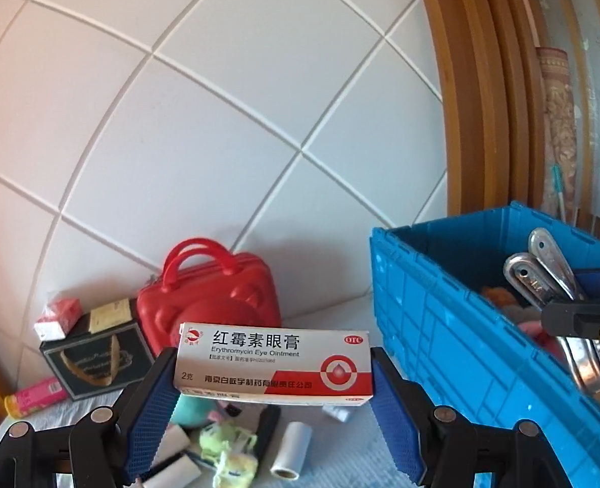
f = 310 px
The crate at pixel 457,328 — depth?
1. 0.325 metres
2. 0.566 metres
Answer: 1
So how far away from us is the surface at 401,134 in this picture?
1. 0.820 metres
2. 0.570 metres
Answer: 1
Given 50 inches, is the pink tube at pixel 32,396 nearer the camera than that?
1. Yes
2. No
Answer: 1
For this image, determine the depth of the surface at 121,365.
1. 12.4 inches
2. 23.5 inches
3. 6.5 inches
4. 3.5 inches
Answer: 2
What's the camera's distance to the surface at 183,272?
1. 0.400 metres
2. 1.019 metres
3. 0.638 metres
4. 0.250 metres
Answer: 3
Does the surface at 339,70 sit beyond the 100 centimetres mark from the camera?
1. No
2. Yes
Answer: 1
